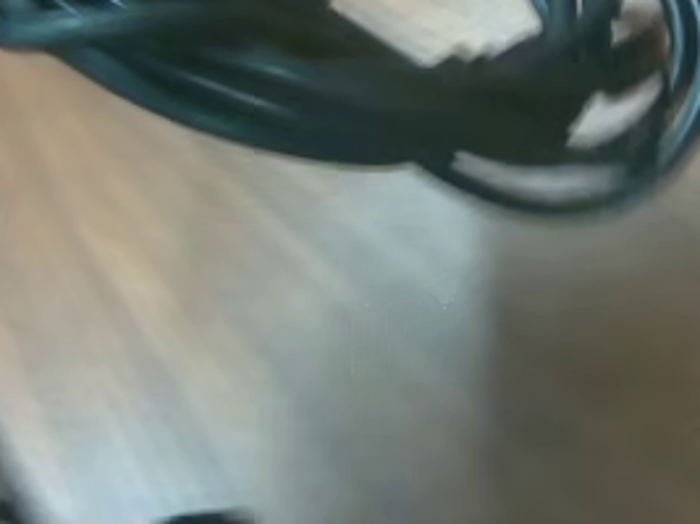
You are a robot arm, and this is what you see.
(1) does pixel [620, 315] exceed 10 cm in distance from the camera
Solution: Yes
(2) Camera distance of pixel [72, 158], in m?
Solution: Depth: 0.38 m.
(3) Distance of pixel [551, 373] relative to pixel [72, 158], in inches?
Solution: Approximately 9 in.
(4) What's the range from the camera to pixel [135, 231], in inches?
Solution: Looks like 13 in.
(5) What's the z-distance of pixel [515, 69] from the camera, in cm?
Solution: Roughly 10 cm.
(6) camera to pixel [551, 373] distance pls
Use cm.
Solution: Pixel [551, 373] sits about 24 cm away.
